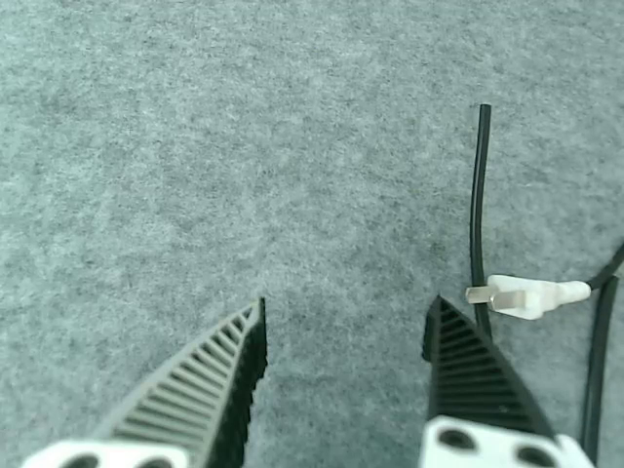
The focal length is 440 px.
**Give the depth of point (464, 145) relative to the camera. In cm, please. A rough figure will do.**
Roughly 22 cm.

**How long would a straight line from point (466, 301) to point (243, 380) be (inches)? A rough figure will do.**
Roughly 5 in.

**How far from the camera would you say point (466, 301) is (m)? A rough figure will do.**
Roughly 0.18 m.

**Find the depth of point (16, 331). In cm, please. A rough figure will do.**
Roughly 16 cm.

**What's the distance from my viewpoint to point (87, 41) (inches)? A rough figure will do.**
Roughly 9 in.

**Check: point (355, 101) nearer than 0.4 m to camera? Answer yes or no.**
Yes.

